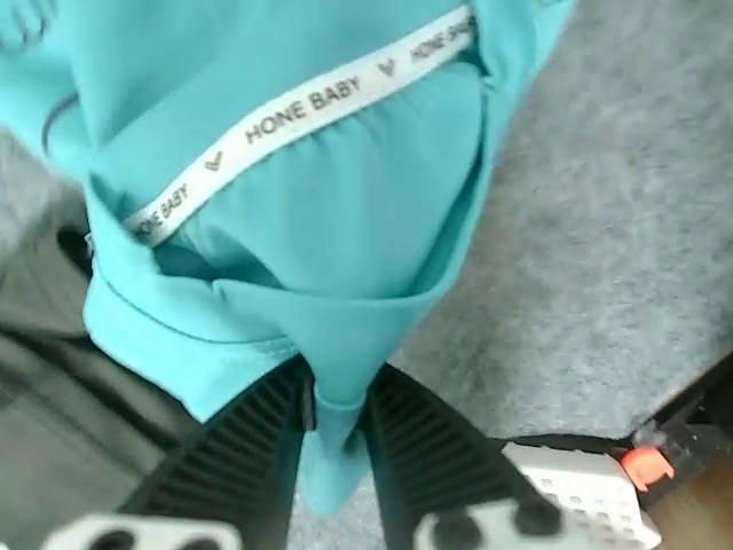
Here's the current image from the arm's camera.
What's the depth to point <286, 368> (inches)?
4.8 inches

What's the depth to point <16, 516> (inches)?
7.4 inches

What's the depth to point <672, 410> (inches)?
9.0 inches

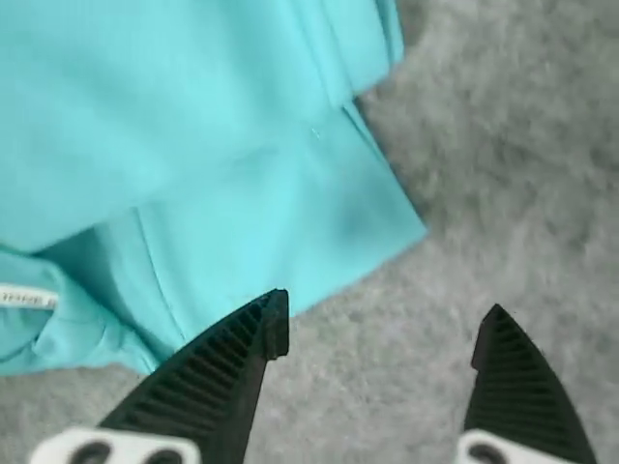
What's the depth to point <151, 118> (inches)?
5.0 inches

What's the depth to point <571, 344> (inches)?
6.8 inches

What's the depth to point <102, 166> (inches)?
5.2 inches

